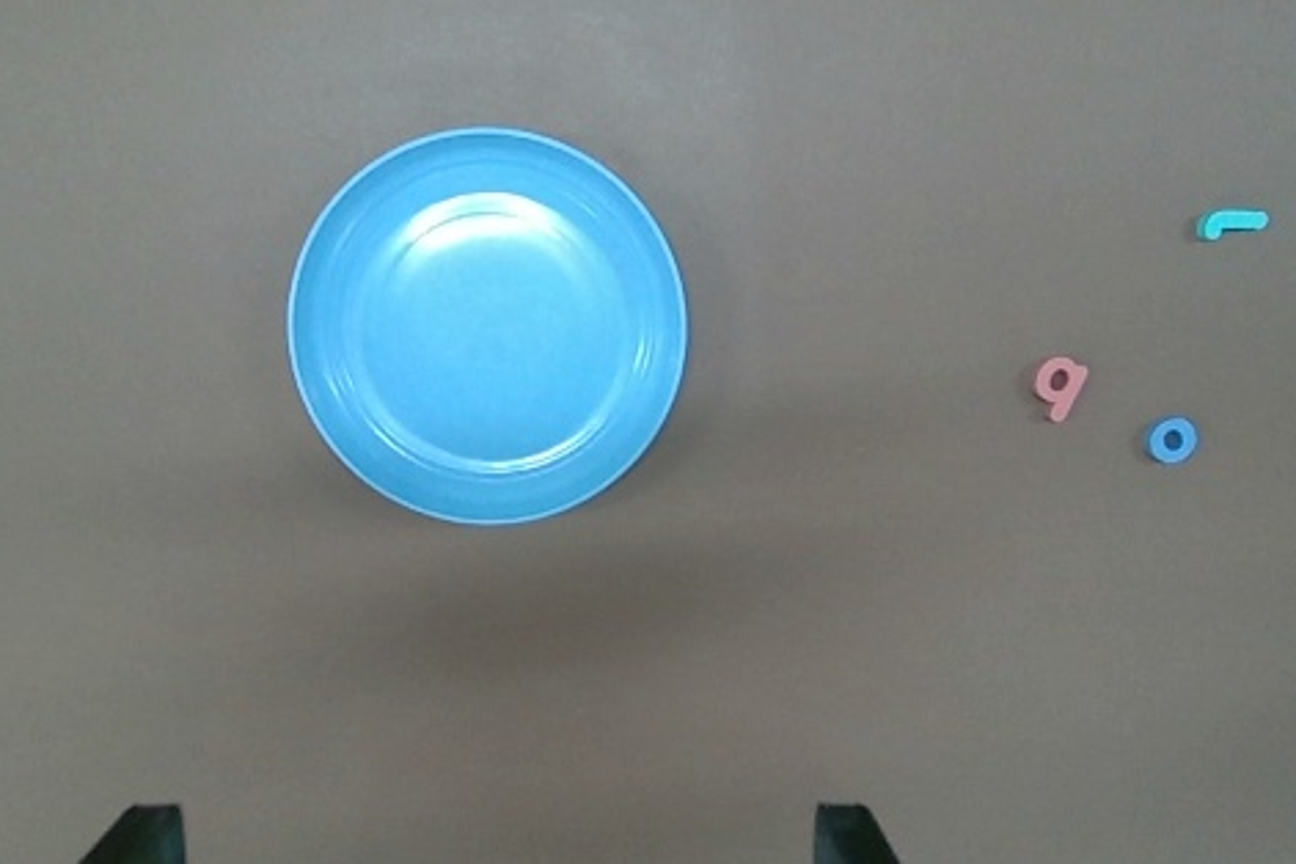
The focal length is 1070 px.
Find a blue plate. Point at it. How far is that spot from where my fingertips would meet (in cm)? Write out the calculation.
Where the fingertips would meet: pixel (502, 828), depth ≈ 16.4 cm
Blue plate: pixel (491, 326), depth ≈ 54.7 cm
Ahead = object depth - fingertip depth = 54.7 - 16.4 = 38.3 cm
Right of the fingertips ≈ -3.0 cm
Down from the fingertips ≈ -11.3 cm
Total distance = √(ahead² + right² + down²) = √(38.3² + (-3.0)² + (-11.3)²) = 40.0 cm
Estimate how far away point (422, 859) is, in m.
0.606
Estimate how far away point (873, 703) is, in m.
0.596
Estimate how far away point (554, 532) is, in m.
0.574
